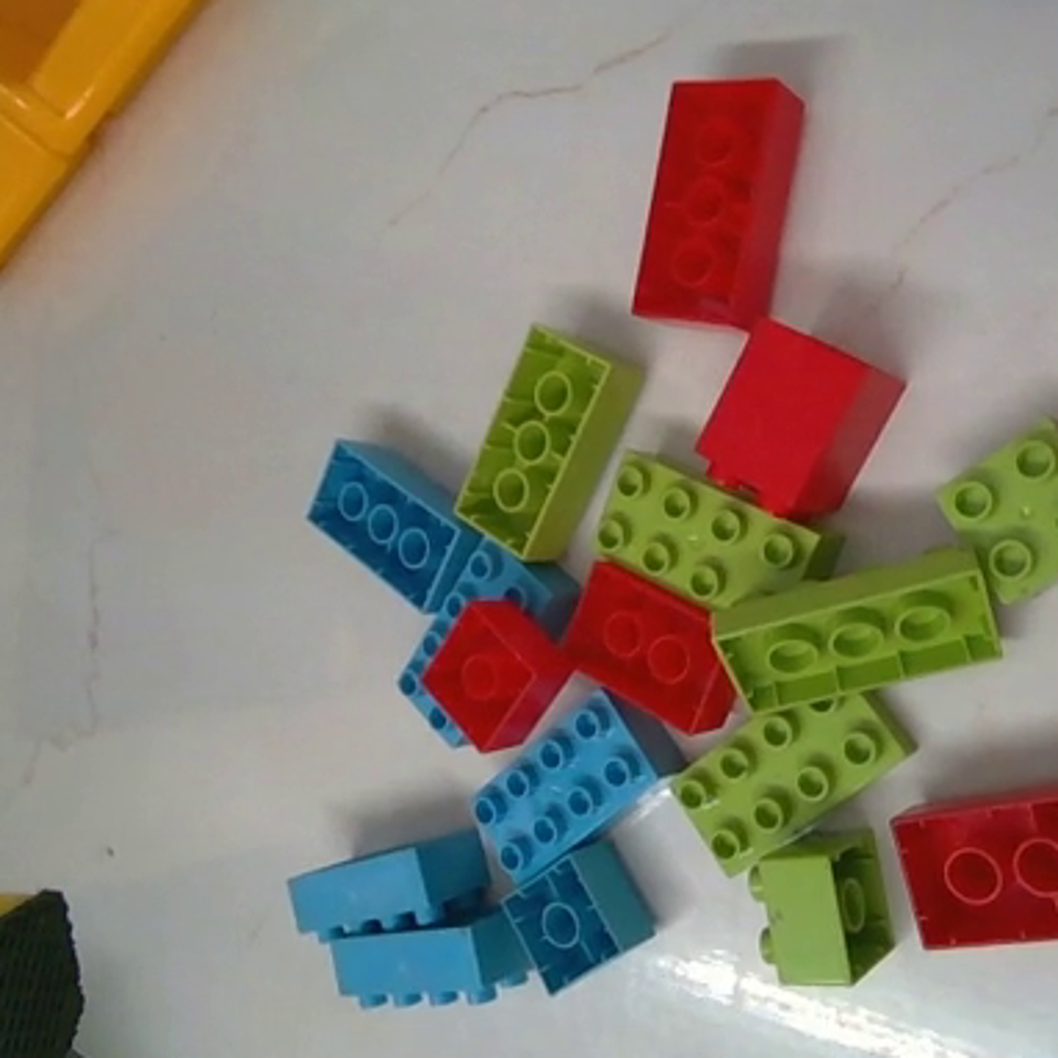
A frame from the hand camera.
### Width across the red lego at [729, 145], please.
About 36 millimeters.

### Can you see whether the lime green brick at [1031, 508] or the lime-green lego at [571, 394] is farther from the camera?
The lime-green lego.

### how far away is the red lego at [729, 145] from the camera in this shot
About 290 millimeters.

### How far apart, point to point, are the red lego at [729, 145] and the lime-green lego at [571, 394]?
About 80 millimeters.

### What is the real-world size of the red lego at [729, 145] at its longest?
About 65 millimeters.

